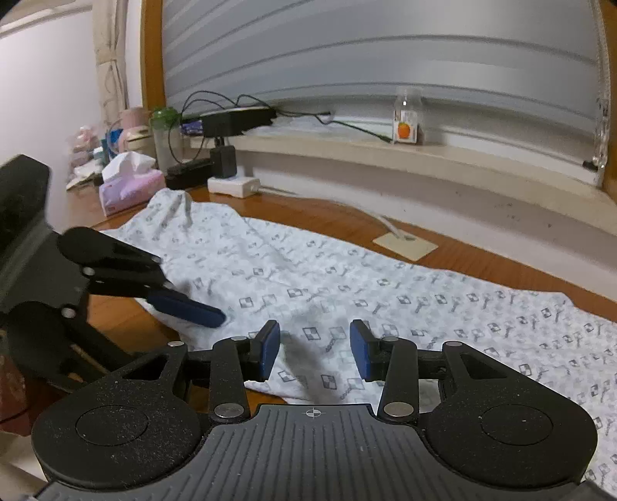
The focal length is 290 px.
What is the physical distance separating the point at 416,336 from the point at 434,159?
0.679ft

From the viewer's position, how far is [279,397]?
15.9 cm

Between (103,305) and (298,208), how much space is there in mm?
321

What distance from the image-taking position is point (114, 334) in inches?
8.15

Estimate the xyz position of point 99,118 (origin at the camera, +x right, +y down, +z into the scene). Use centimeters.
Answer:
(-129.8, -84.1, 120.8)

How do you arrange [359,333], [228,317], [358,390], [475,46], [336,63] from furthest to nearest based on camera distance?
1. [336,63]
2. [475,46]
3. [228,317]
4. [358,390]
5. [359,333]

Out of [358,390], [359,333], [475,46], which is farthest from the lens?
[475,46]

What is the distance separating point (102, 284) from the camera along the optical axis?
0.153 m

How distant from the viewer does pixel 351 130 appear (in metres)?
0.457

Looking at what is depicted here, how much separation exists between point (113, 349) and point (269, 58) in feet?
2.100

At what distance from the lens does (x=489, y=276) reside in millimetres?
274

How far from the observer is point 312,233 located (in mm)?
347

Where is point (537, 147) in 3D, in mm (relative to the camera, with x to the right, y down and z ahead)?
(309, -156, 292)

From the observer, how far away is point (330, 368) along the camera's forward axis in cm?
16.3

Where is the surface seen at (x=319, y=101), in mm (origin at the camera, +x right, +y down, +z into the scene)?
(7, -307, 506)

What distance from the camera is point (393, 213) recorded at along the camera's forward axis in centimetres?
40.7

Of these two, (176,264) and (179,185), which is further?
(179,185)

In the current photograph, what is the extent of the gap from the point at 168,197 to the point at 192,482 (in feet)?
1.515

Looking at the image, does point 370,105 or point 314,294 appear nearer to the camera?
point 314,294

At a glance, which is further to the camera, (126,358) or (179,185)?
(179,185)

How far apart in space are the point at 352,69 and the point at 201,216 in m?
0.352

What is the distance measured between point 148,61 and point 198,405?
1.299 m

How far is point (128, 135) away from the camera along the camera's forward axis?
0.710m
